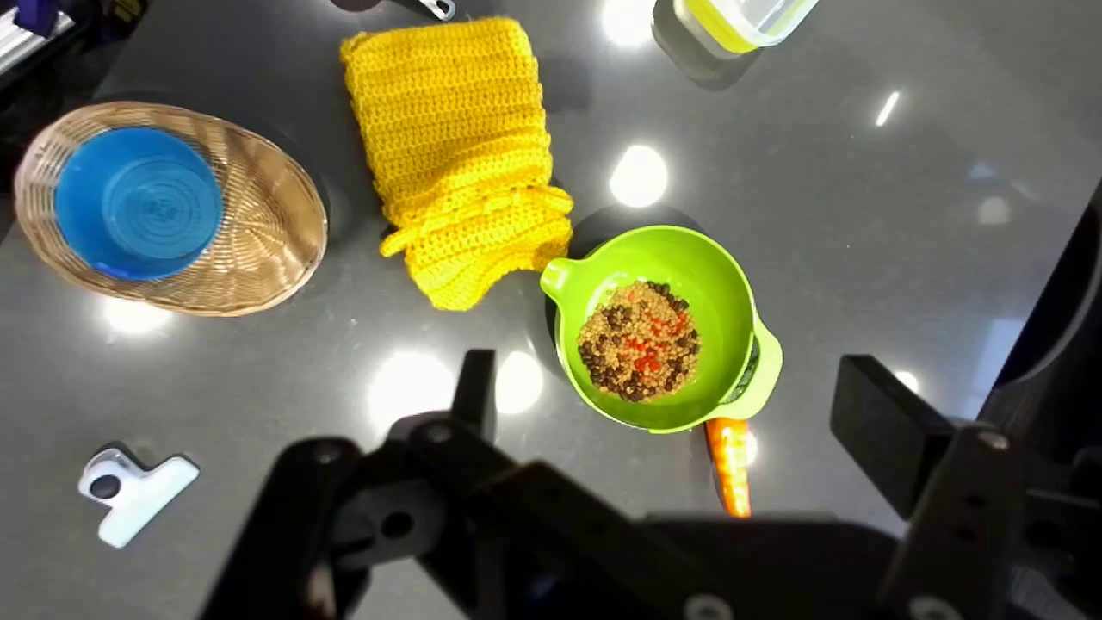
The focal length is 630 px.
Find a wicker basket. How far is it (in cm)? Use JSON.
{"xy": [263, 245], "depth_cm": 56.5}
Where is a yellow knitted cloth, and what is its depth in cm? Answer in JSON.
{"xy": [456, 139], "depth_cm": 59.2}
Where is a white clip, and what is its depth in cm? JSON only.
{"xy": [142, 494], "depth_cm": 54.2}
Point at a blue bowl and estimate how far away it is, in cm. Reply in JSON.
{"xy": [164, 207], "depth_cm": 54.1}
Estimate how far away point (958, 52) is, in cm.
75.2
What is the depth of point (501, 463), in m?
0.105
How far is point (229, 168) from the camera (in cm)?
54.1
